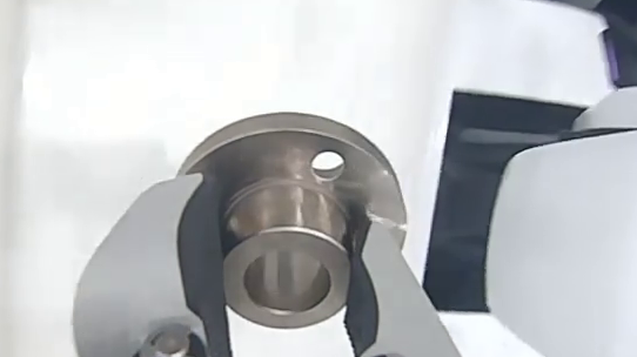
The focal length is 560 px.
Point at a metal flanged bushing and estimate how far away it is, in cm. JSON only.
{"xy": [295, 181], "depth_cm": 12.9}
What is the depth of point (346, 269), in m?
0.130
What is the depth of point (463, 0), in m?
0.330
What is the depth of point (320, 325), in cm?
34.3
